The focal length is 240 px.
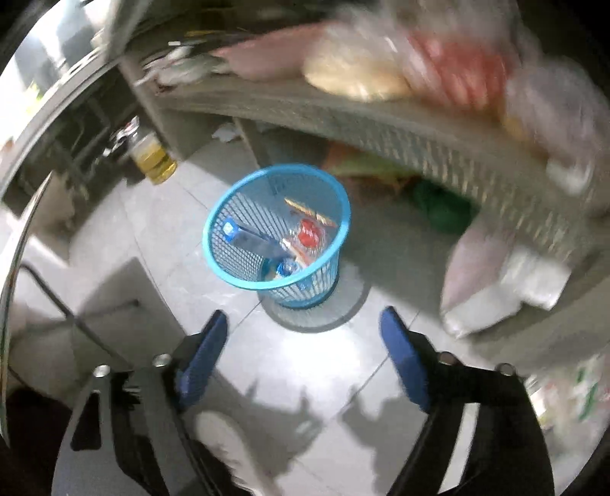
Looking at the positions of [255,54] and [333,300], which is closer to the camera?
[255,54]

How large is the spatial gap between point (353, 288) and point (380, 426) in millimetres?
306

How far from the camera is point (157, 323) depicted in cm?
55.6

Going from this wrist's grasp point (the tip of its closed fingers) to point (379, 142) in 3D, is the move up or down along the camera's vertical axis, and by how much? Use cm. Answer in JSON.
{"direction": "up", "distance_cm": 16.1}

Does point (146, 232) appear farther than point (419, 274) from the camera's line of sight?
Yes

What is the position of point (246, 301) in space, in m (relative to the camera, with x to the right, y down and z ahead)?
(-0.135, 0.118, 0.541)

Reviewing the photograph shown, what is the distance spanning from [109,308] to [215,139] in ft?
2.959

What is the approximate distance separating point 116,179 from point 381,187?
5.417 ft

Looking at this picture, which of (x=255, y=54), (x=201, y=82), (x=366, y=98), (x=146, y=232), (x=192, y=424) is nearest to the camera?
(x=366, y=98)

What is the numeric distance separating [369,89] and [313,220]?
27.5 cm

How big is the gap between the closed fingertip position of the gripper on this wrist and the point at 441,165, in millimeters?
198

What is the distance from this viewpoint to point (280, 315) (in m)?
0.508

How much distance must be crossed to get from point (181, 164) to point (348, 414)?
1177 millimetres

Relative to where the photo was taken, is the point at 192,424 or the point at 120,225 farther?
the point at 120,225

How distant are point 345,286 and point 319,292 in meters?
0.089

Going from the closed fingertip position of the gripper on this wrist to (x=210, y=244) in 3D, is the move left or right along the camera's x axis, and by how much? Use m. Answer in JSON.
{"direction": "left", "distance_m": 0.157}

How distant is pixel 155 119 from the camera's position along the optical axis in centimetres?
76.7

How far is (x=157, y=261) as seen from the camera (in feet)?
2.220

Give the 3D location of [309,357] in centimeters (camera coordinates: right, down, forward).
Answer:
(1.3, 21.5, 44.9)

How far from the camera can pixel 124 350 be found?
0.529 meters

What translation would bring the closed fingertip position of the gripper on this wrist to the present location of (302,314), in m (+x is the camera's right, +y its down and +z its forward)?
(-0.003, 0.098, 0.369)

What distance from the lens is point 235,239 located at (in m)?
0.397

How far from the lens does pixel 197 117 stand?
89.7cm

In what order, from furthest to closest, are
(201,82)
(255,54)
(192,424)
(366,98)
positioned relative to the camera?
(201,82), (192,424), (255,54), (366,98)

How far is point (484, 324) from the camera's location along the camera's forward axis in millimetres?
308

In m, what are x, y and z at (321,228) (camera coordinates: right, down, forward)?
(0.036, -0.047, 0.455)

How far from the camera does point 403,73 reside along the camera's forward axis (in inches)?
6.87
